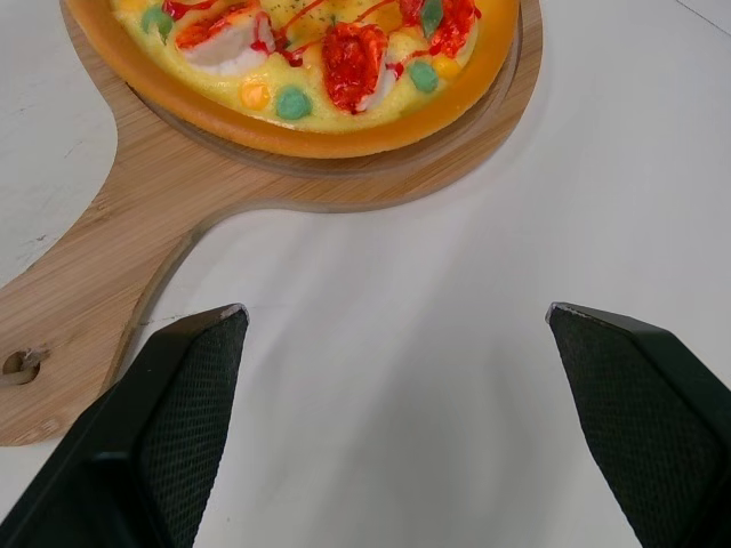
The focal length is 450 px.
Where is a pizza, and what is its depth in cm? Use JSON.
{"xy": [308, 65], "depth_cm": 14.5}
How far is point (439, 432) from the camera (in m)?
0.151
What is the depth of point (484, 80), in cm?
16.4
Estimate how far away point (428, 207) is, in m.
0.171
